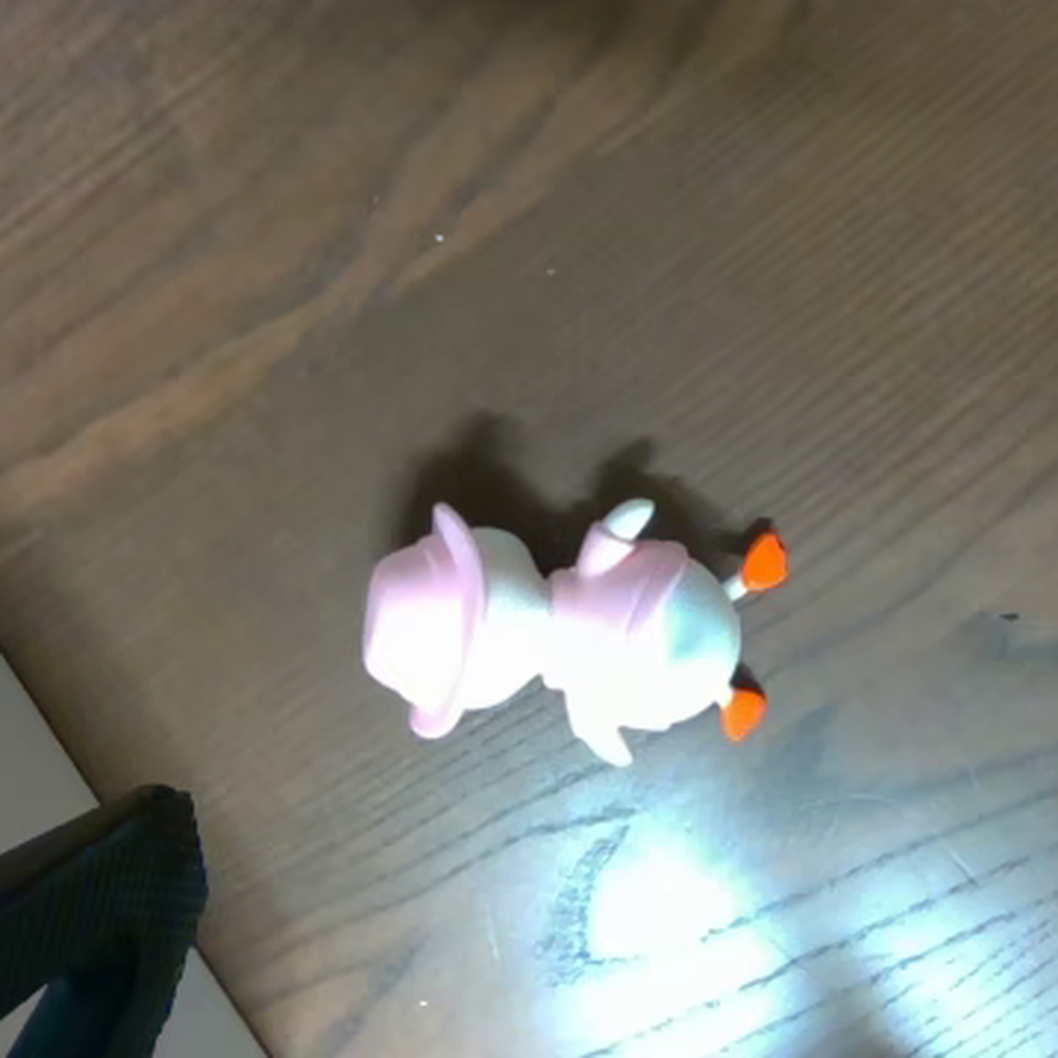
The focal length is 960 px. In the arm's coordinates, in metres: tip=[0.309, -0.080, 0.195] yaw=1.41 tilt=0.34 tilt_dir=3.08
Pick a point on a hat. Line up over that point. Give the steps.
Hat: pixel (430, 577)
Where the gripper would land: (663, 602)
Gap right in the image ≈ -0.063 m
Gap up in the image ≈ 0.006 m
Image right, in the arm's axes = (cos(yaw), sin(yaw)) = (cos(1.41), sin(1.41)) = (0.160, 0.987)
Image up, in the arm's axes = (-sin(yaw), cos(yaw)) = (-0.987, 0.160)
Move = gap right * image right + gap up * image up = -0.063 * (0.160, 0.987) + 0.006 * (-0.987, 0.160) = (-0.016, -0.061) m
Goal = tip + move = (0.309, -0.080) + (-0.016, -0.061) = (0.293, -0.141) m
Distance to move = sqrt((-0.016)^2 + (-0.061)^2) = 0.063 m
Lined up to begin with (within 0.02 m)? 0.063 >= 0.02, so no
